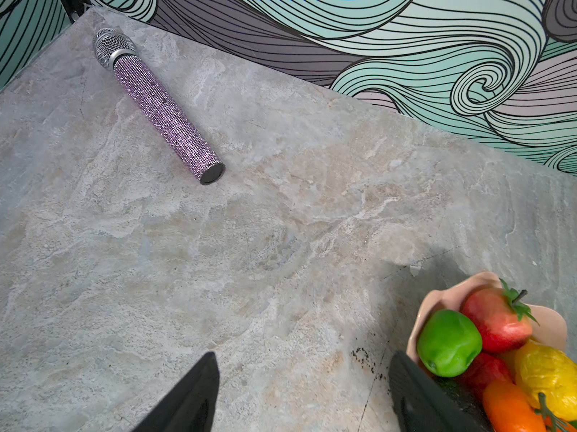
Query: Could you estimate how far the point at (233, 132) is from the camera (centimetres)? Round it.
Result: roughly 37 cm
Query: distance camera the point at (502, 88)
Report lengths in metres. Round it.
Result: roughly 0.44 m
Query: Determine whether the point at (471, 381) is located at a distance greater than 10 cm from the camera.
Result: yes
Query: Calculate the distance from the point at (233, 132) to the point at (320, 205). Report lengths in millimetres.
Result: roughly 164 mm
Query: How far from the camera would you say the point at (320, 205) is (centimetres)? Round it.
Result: roughly 34 cm
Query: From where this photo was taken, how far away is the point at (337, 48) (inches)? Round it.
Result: roughly 17 in
